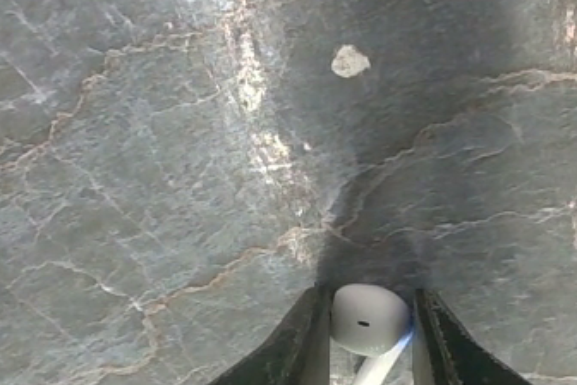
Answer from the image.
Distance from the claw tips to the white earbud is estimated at 0.4 centimetres.
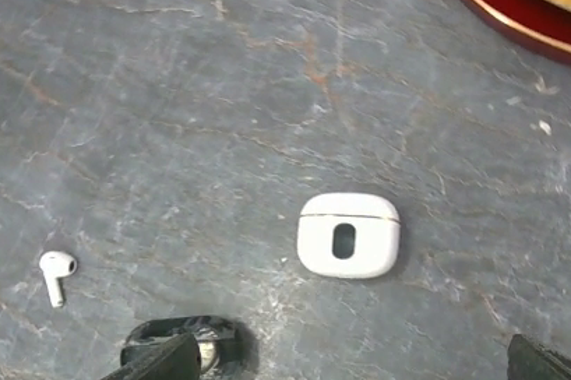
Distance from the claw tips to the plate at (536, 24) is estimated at 23.6 centimetres.
